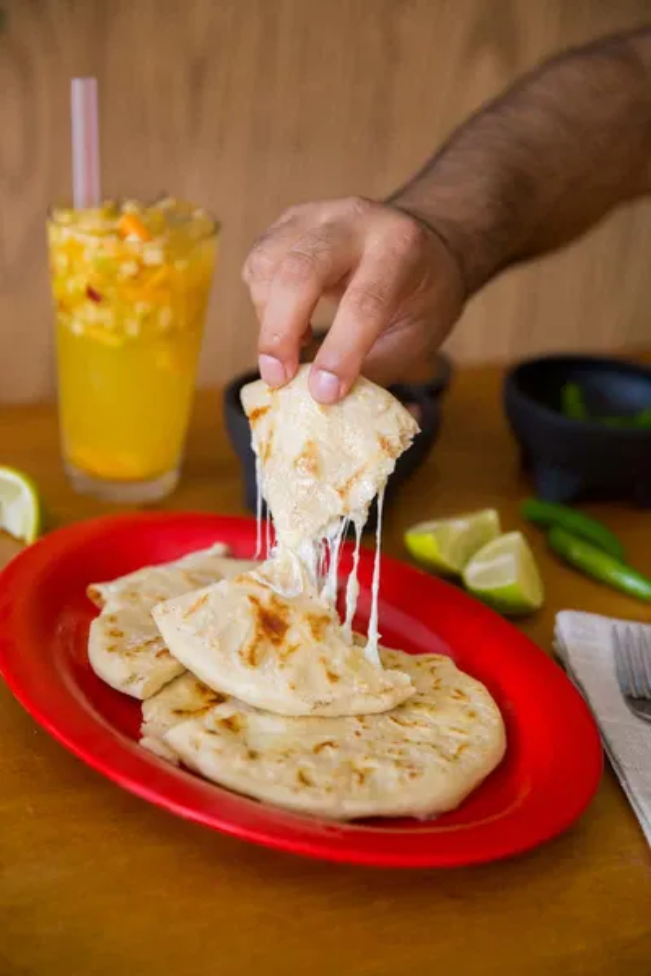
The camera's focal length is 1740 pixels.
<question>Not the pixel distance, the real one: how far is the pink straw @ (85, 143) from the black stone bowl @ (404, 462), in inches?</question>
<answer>9 in or so.</answer>
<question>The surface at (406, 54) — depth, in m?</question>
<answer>Looks like 1.04 m.</answer>
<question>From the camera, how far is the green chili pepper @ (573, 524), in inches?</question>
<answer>Roughly 36 in from the viewpoint.</answer>
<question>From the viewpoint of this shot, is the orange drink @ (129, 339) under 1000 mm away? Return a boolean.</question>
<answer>true</answer>
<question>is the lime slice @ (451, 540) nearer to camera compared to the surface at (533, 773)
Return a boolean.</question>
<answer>false</answer>
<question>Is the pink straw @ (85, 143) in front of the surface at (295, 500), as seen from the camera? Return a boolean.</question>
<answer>false</answer>
